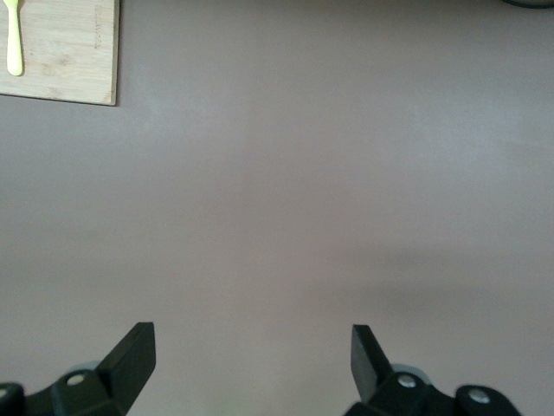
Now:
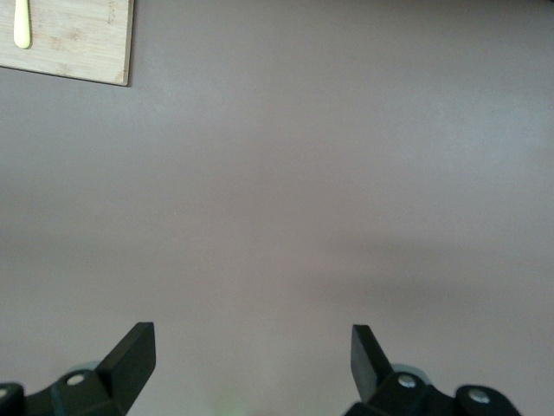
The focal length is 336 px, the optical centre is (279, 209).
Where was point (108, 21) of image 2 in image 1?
[95, 46]
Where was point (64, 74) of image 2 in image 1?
[55, 98]
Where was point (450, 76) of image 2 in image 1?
[423, 80]
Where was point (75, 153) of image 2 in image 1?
[68, 172]
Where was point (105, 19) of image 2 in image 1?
[92, 44]
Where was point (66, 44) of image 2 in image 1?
[56, 70]
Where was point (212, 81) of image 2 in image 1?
[195, 96]
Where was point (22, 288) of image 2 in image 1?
[21, 305]
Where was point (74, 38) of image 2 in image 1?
[64, 64]
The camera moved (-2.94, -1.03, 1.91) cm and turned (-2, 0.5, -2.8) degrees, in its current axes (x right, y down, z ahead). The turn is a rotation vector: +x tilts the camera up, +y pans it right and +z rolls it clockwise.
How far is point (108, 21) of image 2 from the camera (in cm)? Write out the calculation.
In image 1: (95, 46)
Lens distortion: small
Corrected for the turn = (95, 46) rotated by (2, -0.5, 2.8) degrees = (96, 21)
Parallax in x = 96 − 108 = -12 px
Pixels from centre = 96 − 279 = -183 px
Depth = (focal length × move right − pixels from centre × move ahead) ÷ parallax = (336 × (-2.94) − (-183) × 1.91) ÷ (-12) = (-987.84 − (-349.53)) ÷ (-12) = -638.31 ÷ (-12) = 53.2 cm
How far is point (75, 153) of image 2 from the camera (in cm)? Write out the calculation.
In image 1: (68, 172)
Lens distortion: small
Corrected for the turn = (68, 172) rotated by (2, -0.5, 2.8) degrees = (65, 149)
Parallax in x = 65 − 75 = -10 px
Pixels from centre = 65 − 279 = -214 px
Depth = (focal length × move right − pixels from centre × move ahead) ÷ parallax = (336 × (-2.94) − (-214) × 1.91) ÷ (-10) = (-987.84 − (-408.74)) ÷ (-10) = -579.1 ÷ (-10) = 57.9 cm
